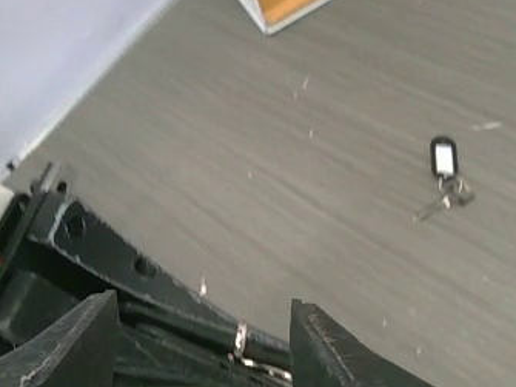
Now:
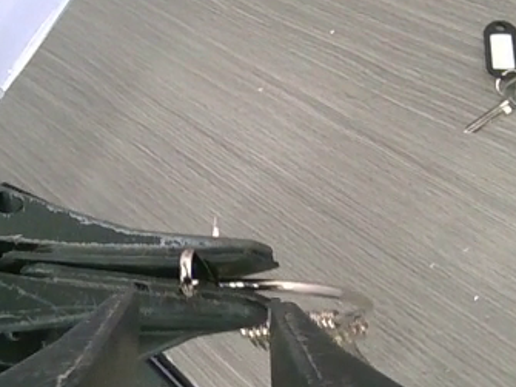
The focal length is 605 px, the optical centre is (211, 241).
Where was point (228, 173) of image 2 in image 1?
[218, 240]
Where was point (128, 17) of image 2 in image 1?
[140, 108]
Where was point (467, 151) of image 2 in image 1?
[415, 234]
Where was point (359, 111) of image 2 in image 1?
[330, 198]
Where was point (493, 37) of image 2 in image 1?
[438, 148]
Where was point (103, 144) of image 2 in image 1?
[109, 210]
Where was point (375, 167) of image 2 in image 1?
[340, 242]
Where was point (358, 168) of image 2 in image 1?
[326, 243]
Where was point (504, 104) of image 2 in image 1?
[444, 199]
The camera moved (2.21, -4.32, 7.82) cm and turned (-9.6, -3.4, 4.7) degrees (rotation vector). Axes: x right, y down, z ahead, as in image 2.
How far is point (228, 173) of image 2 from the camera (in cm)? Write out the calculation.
Match in image 1: (218, 240)
Lens distortion: small
With the camera's turn undone = (218, 240) rotated by (9.6, 3.4, -4.7) degrees = (250, 136)
Parallax in y = 136 - 173 = -37 px
Pixels from centre = 136 - 241 = -105 px
Depth = (focal length * move down - pixels from centre * move ahead) / parallax = (605 * (-4.32) - (-105) * 7.82) / (-37) = (-2613.6 - (-821.1)) / (-37) = -1792.5 / (-37) = 48.4 cm
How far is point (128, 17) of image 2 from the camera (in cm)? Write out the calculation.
Match in image 1: (140, 108)
Lens distortion: small
With the camera's turn undone = (140, 108) rotated by (9.6, 3.4, -4.7) degrees = (158, 3)
Parallax in x = 158 - 128 = 30 px
Pixels from centre = 158 - 211 = -53 px
Depth = (focal length * move right - pixels from centre * move ahead) / parallax = (605 * 2.21 - (-53) * 7.82) / 30 = (1337.05 - (-414.46)) / 30 = 1751.51 / 30 = 58.4 cm
